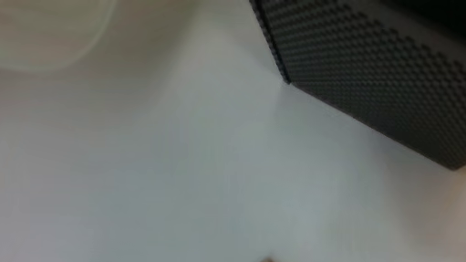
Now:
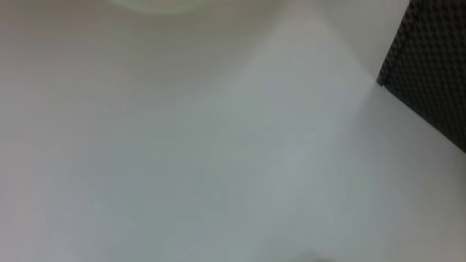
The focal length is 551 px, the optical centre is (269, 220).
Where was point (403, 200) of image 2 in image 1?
[327, 185]
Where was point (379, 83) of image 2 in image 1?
[286, 82]
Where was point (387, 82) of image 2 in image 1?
[290, 80]
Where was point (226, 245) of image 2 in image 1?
[174, 257]
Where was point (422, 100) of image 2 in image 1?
[321, 90]
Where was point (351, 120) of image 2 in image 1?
[267, 119]
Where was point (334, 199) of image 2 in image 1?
[264, 196]
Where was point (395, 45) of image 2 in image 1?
[272, 48]
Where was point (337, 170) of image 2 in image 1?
[262, 168]
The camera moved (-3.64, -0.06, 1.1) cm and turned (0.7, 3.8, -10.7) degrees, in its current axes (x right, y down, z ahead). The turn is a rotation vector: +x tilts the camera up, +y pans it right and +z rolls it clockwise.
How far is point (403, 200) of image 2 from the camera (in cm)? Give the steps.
In image 1: (327, 185)
Lens distortion: small
With the camera's turn undone = (327, 185) rotated by (-0.7, -3.8, 10.7) degrees = (295, 200)
Shift in x = 295 - 403 = -108 px
Pixels from centre = 295 - 269 = 26 px
Depth = (focal length * move right - pixels from centre * move ahead) / shift = (551 * (-3.64) - 26 * 1.1) / (-108) = (-2005.64 - 28.6) / (-108) = -2034.24 / (-108) = 18.8 cm
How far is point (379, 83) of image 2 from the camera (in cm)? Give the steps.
In image 1: (286, 82)
Lens distortion: small
With the camera's turn undone = (286, 82) rotated by (-0.7, -3.8, 10.7) degrees = (274, 91)
Shift in x = 274 - 379 = -105 px
Pixels from centre = 274 - 269 = 5 px
Depth = (focal length * move right - pixels from centre * move ahead) / shift = (551 * (-3.64) - 5 * 1.1) / (-105) = (-2005.64 - 5.5) / (-105) = -2011.14 / (-105) = 19.2 cm
